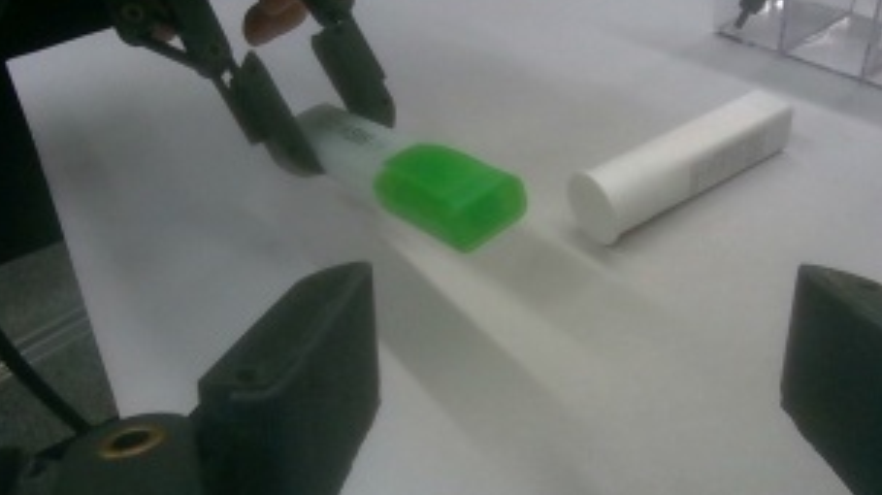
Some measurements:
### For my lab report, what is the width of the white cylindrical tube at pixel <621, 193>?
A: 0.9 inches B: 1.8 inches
A: 0.9 inches

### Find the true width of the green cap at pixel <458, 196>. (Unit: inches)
0.9 inches

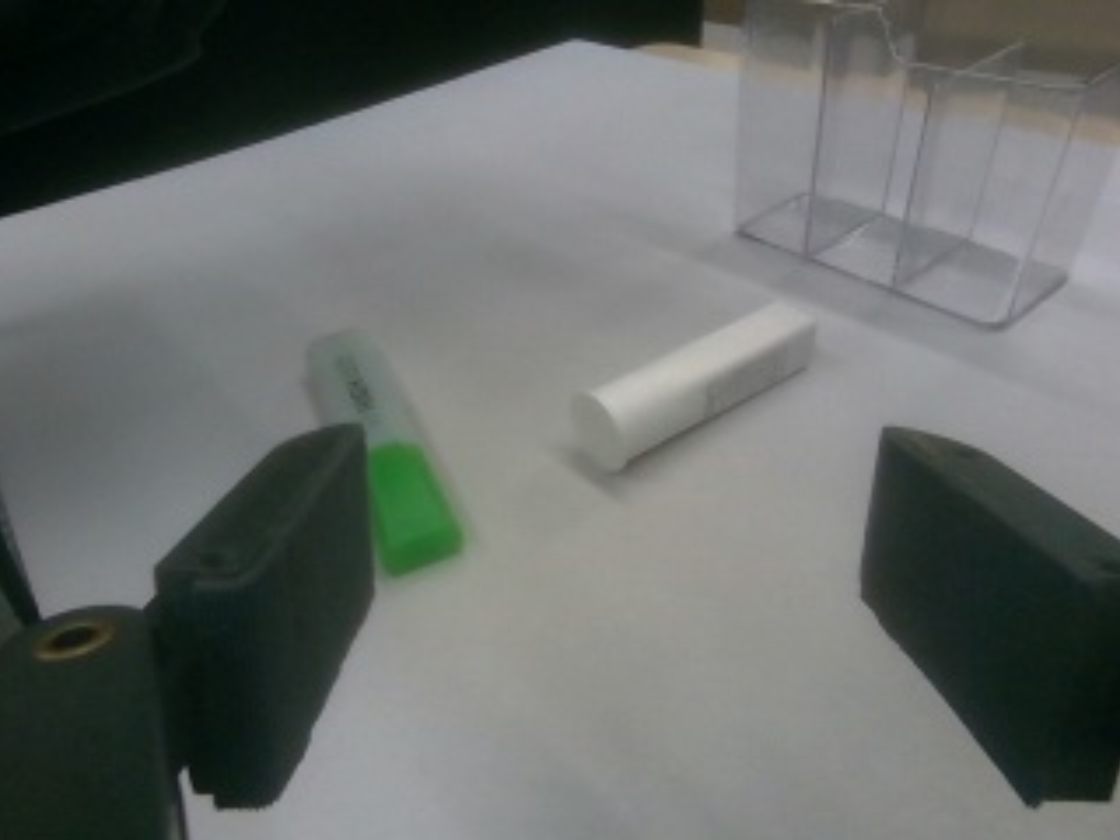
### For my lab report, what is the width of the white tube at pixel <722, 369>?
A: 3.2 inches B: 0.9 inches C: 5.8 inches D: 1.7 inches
B: 0.9 inches

